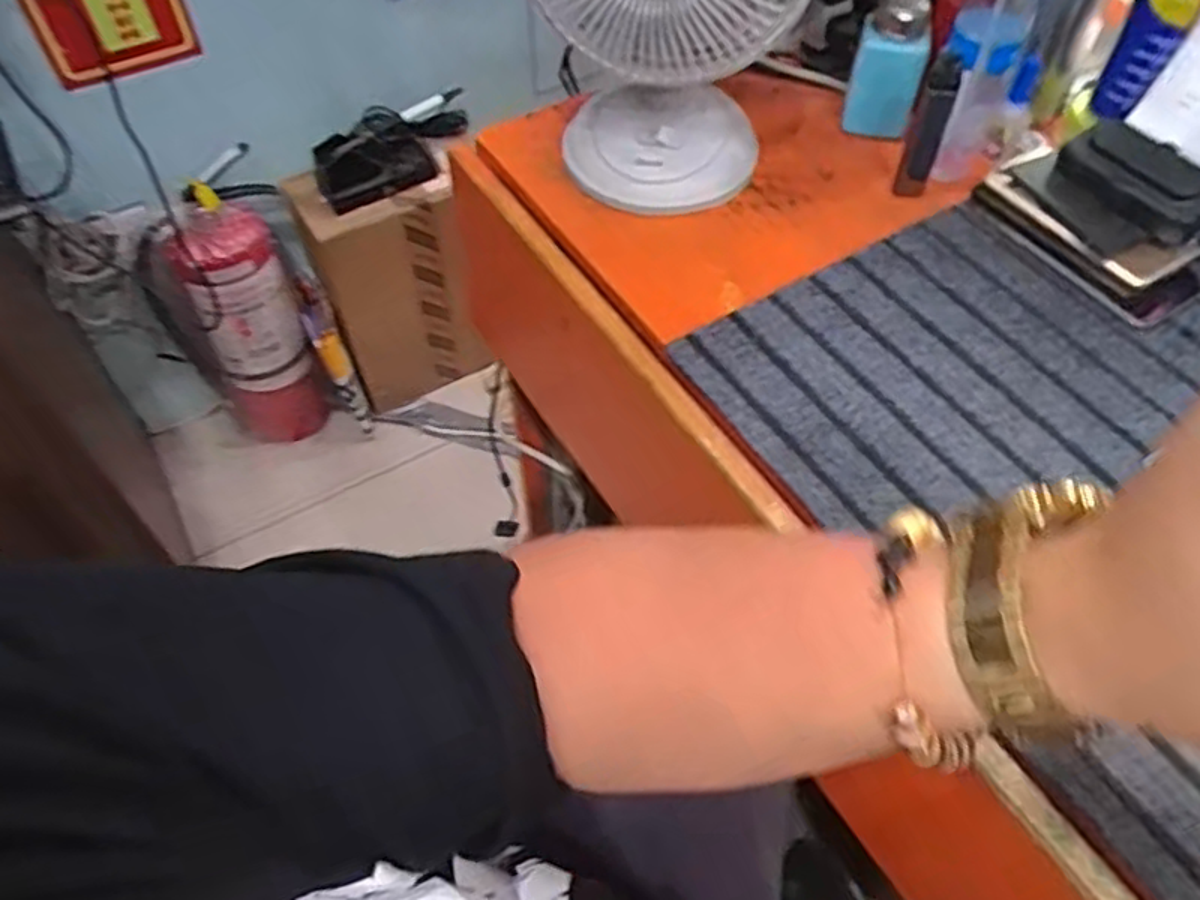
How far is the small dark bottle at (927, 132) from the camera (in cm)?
63.6
